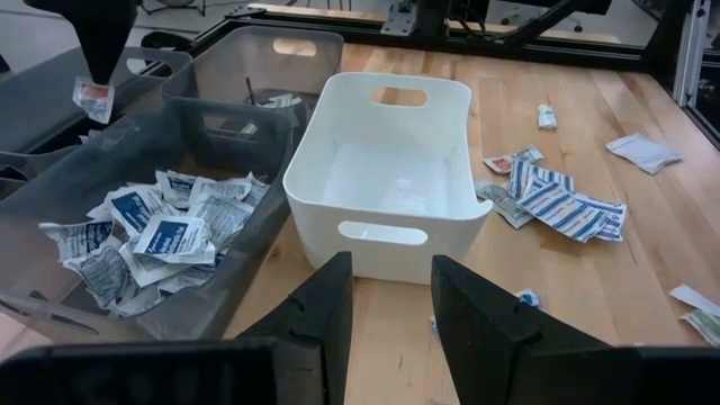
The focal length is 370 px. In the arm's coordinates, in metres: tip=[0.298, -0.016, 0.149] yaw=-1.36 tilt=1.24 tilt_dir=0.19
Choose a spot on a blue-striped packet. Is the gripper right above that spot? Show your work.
Blue-striped packet: at (570, 217)
Spot straight below the gripper: below the image
Gap right in the image ~ 0.182 m
Gap up in the image ~ 0.173 m
Image right, in the arm's axes = (cos(yaw), sin(yaw)) = (cos(-1.36), sin(-1.36)) = (0.209, -0.978)
Image up, in the arm's axes = (-sin(yaw), cos(yaw)) = (0.978, 0.209)
Move = gap right * image right + gap up * image up = 0.182 * (0.209, -0.978) + 0.173 * (0.978, 0.209) = (0.207, -0.142) m
New position = tip + move = (0.298, -0.016) + (0.207, -0.142) = (0.505, -0.158) m
Distance to move = sqrt(0.207**2 + (-0.142)**2) = 0.251 m
Lined up (within 0.02 m)? 0.251 >= 0.02, so no
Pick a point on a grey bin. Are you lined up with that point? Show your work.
Grey bin: at (143, 145)
Spot straight below the gripper: below the image
Gap right in the image ~ -0.198 m
Gap up in the image ~ 0.204 m
Image right, in the arm's axes = (cos(yaw), sin(yaw)) = (cos(-1.36), sin(-1.36)) = (0.209, -0.978)
Image up, in the arm's axes = (-sin(yaw), cos(yaw)) = (0.978, 0.209)
Move = gap right * image right + gap up * image up = -0.198 * (0.209, -0.978) + 0.204 * (0.978, 0.209) = (0.158, 0.236) m
New position = tip + move = (0.298, -0.016) + (0.158, 0.236) = (0.456, 0.220) m
Distance to move = sqrt(0.158**2 + 0.236**2) = 0.284 m
Lined up (within 0.02 m)? 0.284 >= 0.02, so no
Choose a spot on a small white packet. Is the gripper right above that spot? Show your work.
Small white packet: at (173, 241)
Spot straight below the gripper: below the image
Gap right in the image ~ -0.134 m
Gap up in the image ~ 0.104 m
Image right, in the arm's axes = (cos(yaw), sin(yaw)) = (cos(-1.36), sin(-1.36)) = (0.209, -0.978)
Image up, in the arm's axes = (-sin(yaw), cos(yaw)) = (0.978, 0.209)
Move = gap right * image right + gap up * image up = -0.134 * (0.209, -0.978) + 0.104 * (0.978, 0.209) = (0.074, 0.153) m
New position = tip + move = (0.298, -0.016) + (0.074, 0.153) = (0.372, 0.137) m
Distance to move = sqrt(0.074**2 + 0.153**2) = 0.170 m
Lined up (within 0.02 m)? 0.170 >= 0.02, so no
